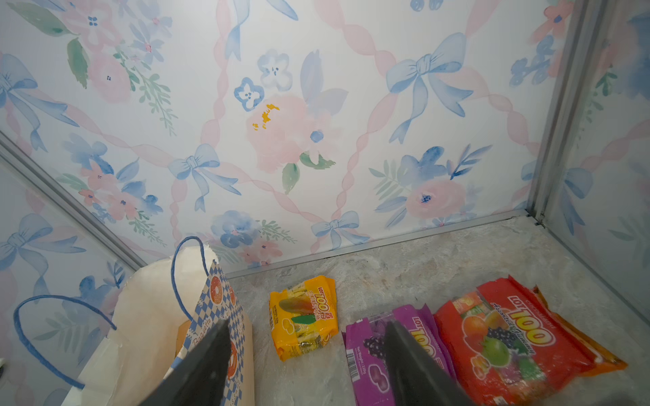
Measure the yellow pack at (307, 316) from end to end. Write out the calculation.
Real size: about 15.4 cm
Edges: (271, 329), (336, 306)
Size in the image = sqrt((336 - 271)^2 + (329 - 306)^2) = 69 px
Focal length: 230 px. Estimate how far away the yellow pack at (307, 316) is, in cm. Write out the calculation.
Distance = focal length * real size / size in the image = 230 * 15.4 / 69 = 51.3 cm
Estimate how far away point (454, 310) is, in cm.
41.5
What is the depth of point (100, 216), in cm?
69.2
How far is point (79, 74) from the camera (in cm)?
47.8
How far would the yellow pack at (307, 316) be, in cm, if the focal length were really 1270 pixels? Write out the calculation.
Distance = focal length * real size / size in the image = 1270 * 15.4 / 69 = 283.4 cm
